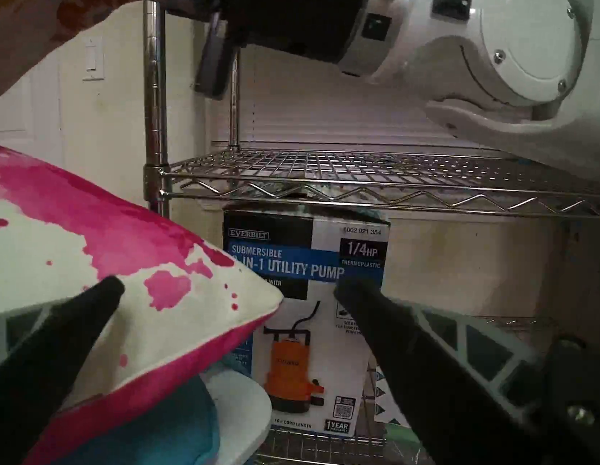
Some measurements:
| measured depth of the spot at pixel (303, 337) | 473 millimeters. |
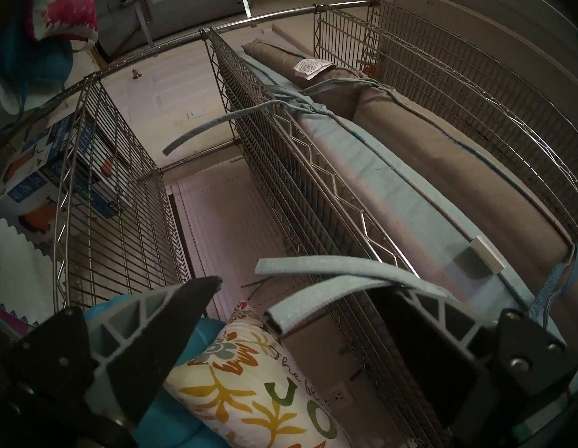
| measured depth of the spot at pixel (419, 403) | 341 millimeters. |
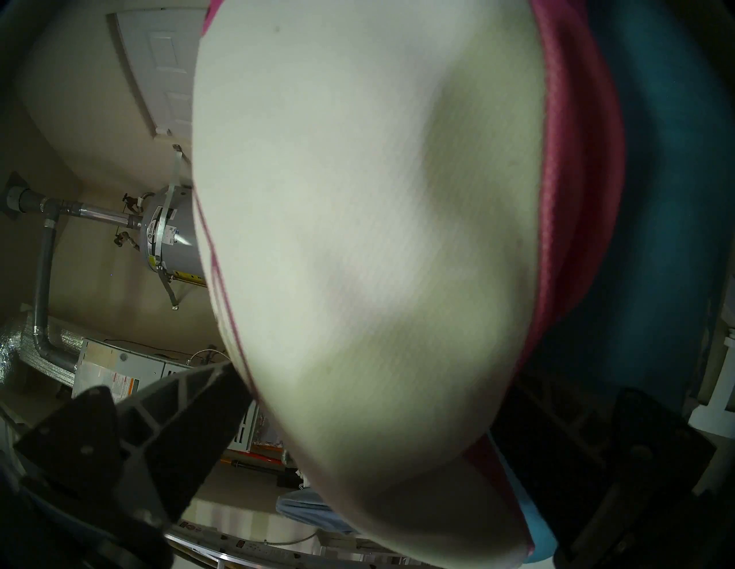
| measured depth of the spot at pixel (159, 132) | 1400 millimeters. |
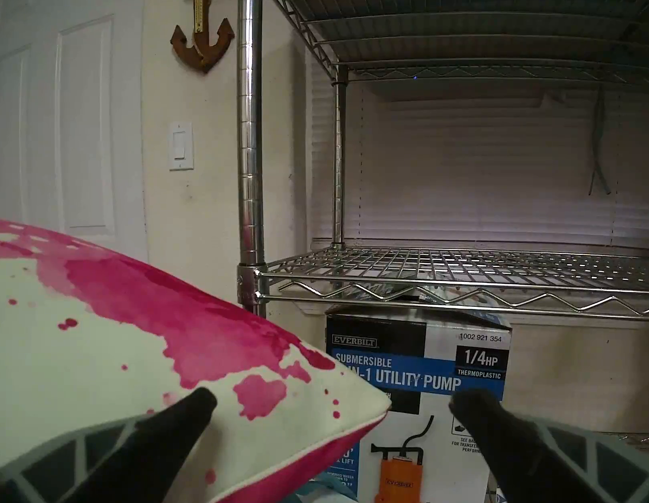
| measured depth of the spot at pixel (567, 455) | 66 millimeters. |
